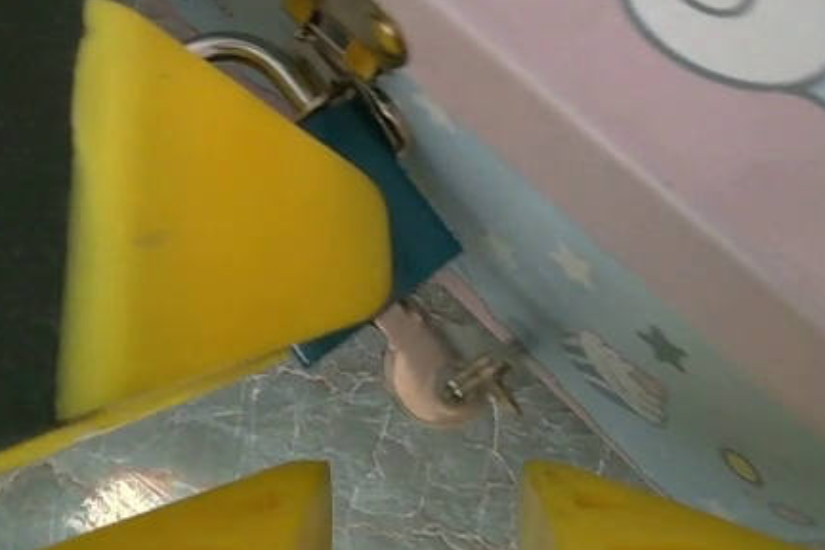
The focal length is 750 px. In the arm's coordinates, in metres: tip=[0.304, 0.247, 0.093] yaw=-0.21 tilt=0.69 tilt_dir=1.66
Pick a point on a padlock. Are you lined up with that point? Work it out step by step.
Padlock: pixel (350, 117)
Spot straight below the gripper: (505, 441)
Offset right in the picture: about -0.008 m
Offset up in the picture: about 0.046 m
Picture right, in the arm's axes = (cos(yaw), sin(yaw)) = (cos(-0.21), sin(-0.21)) = (0.978, -0.208)
Picture up, in the arm's axes = (-sin(yaw), cos(yaw)) = (0.208, 0.978)
Move = offset right * picture right + offset up * picture up = -0.008 * (0.978, -0.208) + 0.046 * (0.208, 0.978) = (0.002, 0.047) m
New position = tip + move = (0.304, 0.247) + (0.002, 0.047) = (0.306, 0.294) m
Length of the move = sqrt(0.002^2 + 0.047^2) = 0.047 m
Lined up (within 0.02 m)? 0.047 >= 0.02, so no
